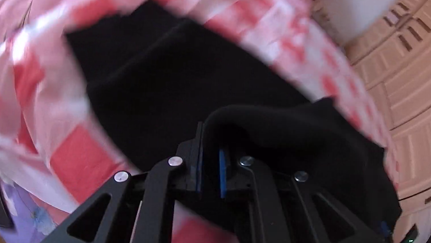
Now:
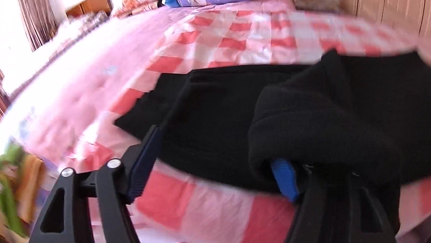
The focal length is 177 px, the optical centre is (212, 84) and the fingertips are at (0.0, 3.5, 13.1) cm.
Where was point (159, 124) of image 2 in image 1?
[113, 70]
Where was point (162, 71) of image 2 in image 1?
out of view
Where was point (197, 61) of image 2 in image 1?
[199, 8]
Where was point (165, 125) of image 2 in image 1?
[119, 75]
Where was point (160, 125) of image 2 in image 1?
[113, 72]
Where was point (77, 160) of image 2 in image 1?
[9, 58]
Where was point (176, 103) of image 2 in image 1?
[146, 53]
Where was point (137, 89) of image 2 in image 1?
[114, 2]
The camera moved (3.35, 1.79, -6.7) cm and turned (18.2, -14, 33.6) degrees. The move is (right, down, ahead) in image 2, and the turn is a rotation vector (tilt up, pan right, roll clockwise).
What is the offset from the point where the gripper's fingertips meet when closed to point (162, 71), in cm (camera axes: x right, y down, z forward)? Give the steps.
Match in image 1: out of view, so can't triangulate
Depth ≈ 32.8 cm
Right of the camera ≈ -9.6 cm
Down from the camera ≈ -2.6 cm
From the fingertips = (right, down, depth) − fingertips = (-9.6, -2.6, 32.8) − (0.0, 3.5, 13.1) = (-9.6, -6.1, 19.7) cm
Would closing now pinch that exact spot? no
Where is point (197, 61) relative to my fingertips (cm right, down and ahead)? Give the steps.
Match in image 1: (199, 8)
Lens distortion: too large to triangulate
Depth ≈ 34.5 cm
Right of the camera = (x − centre x) × depth ÷ focal length = (197 − 212) × 34.5 ÷ 177 = -2.9 cm
Down from the camera = (y − centre y) × depth ÷ focal length = (61 − 84) × 34.5 ÷ 177 = -4.5 cm
From the fingertips = (right, down, depth) − fingertips = (-2.9, -4.5, 34.5) − (0.0, 3.5, 13.1) = (-2.9, -8.0, 21.4) cm
Would closing now pinch that exact spot? no
